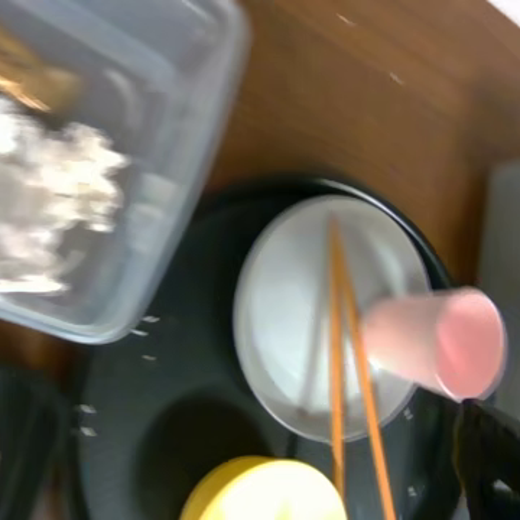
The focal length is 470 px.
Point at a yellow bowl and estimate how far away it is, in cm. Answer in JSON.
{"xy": [259, 488], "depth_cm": 29.9}
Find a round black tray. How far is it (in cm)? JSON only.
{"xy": [172, 418], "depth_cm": 32.0}
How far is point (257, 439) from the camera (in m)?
0.348
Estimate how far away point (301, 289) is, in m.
0.368
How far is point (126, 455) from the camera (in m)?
0.305
